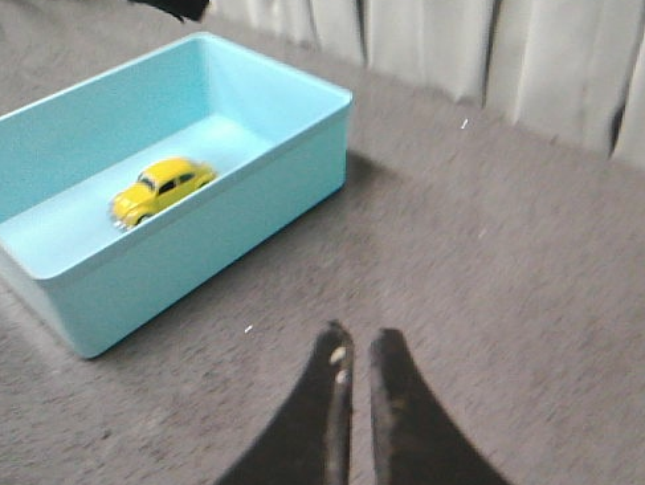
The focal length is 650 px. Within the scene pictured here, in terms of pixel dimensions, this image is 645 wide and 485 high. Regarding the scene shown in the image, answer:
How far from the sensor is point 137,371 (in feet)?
1.696

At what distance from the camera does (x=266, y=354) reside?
1.706 feet

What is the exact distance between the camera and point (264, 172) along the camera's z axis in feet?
1.836

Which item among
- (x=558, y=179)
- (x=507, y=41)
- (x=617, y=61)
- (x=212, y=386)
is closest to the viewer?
(x=212, y=386)

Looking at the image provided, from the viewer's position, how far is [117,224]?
2.123 feet

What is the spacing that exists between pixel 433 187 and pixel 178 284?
27.6cm

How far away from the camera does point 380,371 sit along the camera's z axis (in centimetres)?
9.7

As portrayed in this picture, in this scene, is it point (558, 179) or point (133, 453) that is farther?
point (558, 179)

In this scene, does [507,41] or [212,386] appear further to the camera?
[507,41]

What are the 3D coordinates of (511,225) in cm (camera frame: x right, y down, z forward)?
(18.2, -1.6, 61.5)

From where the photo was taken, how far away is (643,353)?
19.53 inches

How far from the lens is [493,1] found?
0.682 metres

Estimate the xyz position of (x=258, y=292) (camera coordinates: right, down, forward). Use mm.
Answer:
(-55, 43, 570)

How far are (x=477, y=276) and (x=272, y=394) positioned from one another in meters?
0.207

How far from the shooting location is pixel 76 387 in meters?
0.509

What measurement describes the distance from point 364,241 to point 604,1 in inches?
12.28

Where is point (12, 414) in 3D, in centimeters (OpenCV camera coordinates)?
(-22.4, 12.3, 49.6)

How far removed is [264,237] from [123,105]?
22.9cm

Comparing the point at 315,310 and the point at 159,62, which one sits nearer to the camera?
the point at 315,310

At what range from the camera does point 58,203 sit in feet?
2.224

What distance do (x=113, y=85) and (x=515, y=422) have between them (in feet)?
1.659

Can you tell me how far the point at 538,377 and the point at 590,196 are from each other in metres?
0.235

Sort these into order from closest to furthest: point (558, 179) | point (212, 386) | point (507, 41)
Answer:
1. point (212, 386)
2. point (558, 179)
3. point (507, 41)
